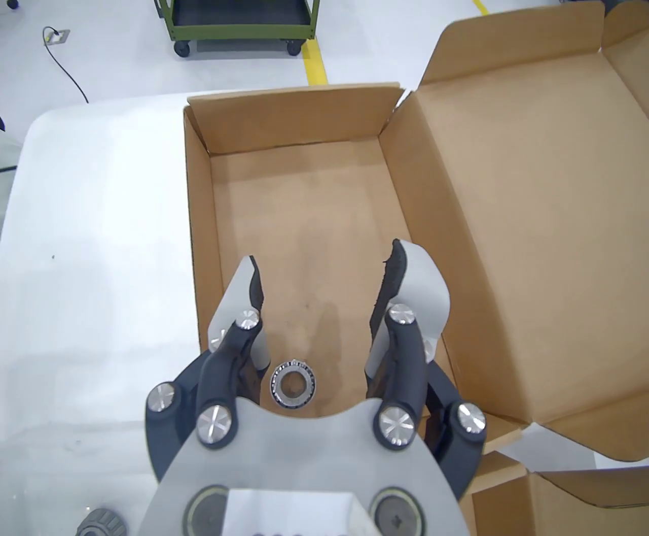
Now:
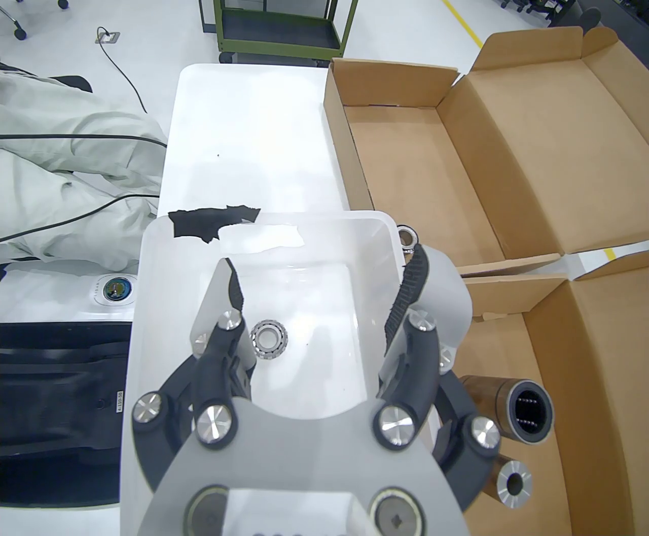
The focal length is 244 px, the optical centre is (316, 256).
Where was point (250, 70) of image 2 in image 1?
[116, 108]
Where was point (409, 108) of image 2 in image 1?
[337, 143]
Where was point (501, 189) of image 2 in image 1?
[453, 286]
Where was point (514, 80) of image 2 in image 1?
[490, 96]
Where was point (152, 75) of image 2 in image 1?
[102, 77]
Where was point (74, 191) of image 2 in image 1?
out of view
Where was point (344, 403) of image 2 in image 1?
out of view
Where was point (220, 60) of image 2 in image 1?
[175, 50]
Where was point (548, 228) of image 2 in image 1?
[512, 377]
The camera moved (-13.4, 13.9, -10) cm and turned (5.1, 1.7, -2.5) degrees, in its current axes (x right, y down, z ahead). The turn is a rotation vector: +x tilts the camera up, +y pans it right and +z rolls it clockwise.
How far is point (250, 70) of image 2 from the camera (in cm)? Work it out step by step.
Same point in image 1: (116, 108)
Lens distortion: too large to triangulate
Depth ~ 38.4 cm
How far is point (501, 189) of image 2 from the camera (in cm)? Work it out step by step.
Same point in image 1: (453, 286)
Lens distortion: too large to triangulate
Depth ~ 30.9 cm
